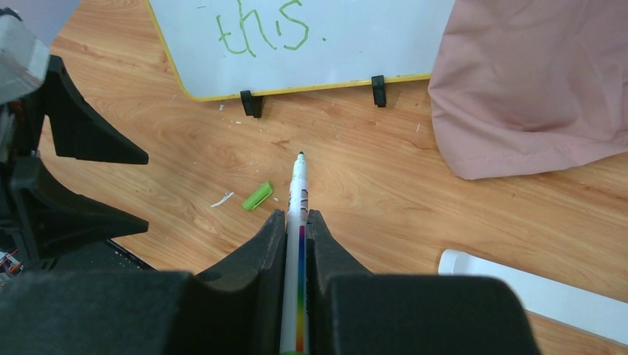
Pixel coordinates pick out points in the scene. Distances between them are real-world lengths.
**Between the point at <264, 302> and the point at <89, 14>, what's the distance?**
78.9 centimeters.

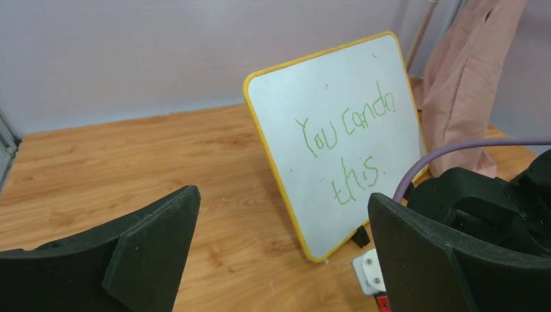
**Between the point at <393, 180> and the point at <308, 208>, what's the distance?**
19.8 centimeters.

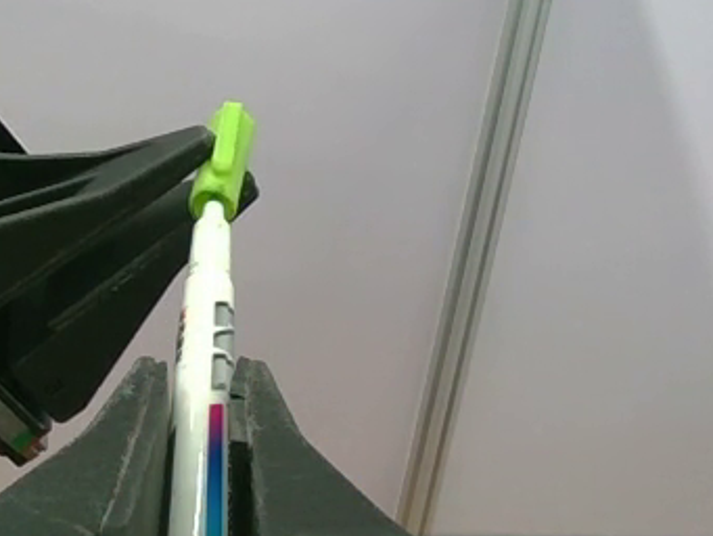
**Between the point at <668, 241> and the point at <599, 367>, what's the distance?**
13.3 centimeters.

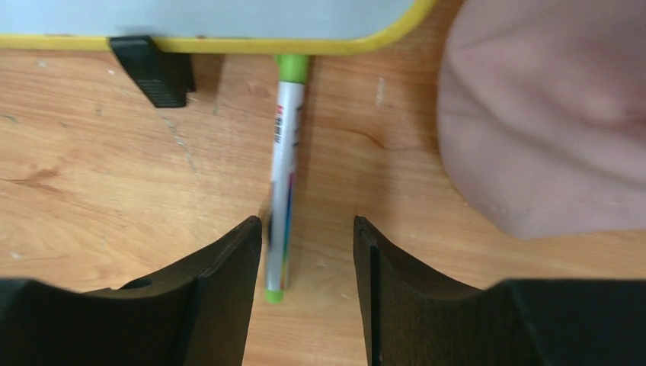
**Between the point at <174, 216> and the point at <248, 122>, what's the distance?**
5.8 centimeters.

